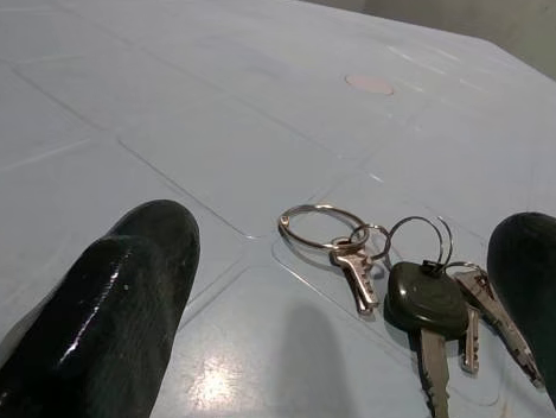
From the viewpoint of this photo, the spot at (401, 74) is 0.511 metres away.
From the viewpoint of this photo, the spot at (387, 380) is 0.166 metres away.
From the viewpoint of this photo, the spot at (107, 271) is 0.072 metres away.
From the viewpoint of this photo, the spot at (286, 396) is 0.153 metres away.
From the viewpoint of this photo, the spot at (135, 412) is 0.075 metres away.
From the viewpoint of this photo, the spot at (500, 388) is 0.172 metres away.
